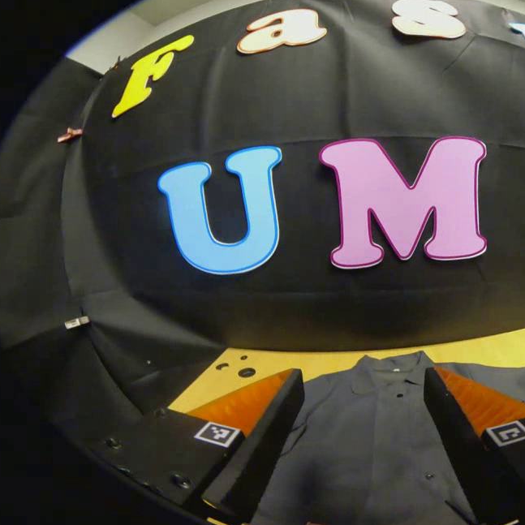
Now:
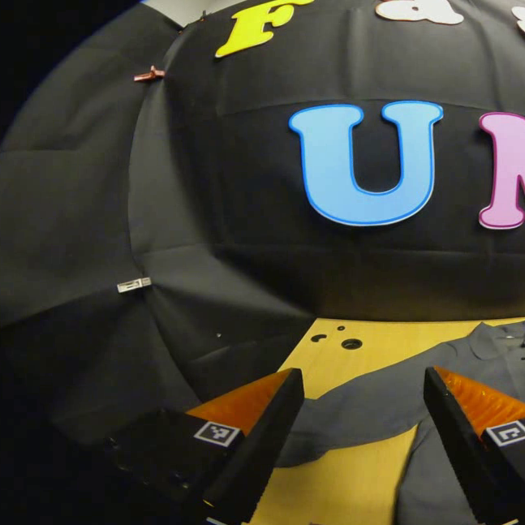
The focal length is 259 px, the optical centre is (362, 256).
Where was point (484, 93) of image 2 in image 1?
[331, 120]
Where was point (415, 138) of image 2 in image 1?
[256, 186]
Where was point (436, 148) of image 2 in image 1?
[278, 193]
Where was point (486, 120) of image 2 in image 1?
[326, 153]
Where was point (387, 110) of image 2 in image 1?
[230, 162]
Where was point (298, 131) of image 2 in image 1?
[164, 191]
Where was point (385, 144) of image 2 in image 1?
[233, 196]
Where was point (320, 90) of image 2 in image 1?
[179, 149]
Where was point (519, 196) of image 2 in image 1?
[374, 231]
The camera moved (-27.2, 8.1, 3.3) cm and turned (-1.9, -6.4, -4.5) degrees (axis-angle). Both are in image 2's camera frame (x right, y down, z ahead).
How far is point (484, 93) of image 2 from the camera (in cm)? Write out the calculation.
In image 1: (331, 120)
Lens distortion: too large to triangulate
Depth by eye ≈ 44.0 cm
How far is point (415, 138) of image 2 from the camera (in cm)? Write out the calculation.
In image 1: (256, 186)
Lens distortion: too large to triangulate
Depth by eye ≈ 50.1 cm
